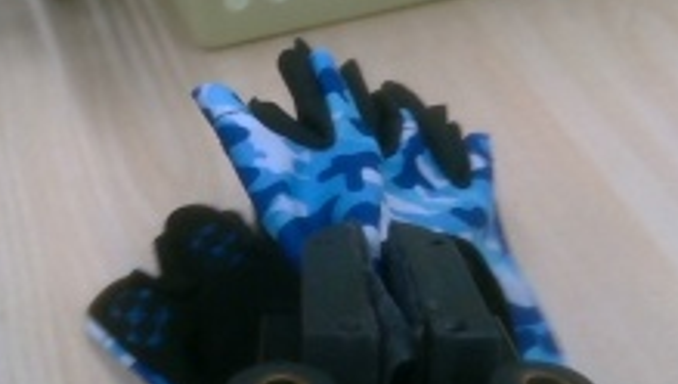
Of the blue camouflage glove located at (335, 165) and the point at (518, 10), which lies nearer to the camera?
the blue camouflage glove located at (335, 165)
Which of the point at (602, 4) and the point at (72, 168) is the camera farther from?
the point at (602, 4)
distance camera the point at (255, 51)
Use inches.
9.4 inches
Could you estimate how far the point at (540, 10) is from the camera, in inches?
10.7 inches
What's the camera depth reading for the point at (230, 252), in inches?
7.0 inches
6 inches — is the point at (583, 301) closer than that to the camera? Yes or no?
no
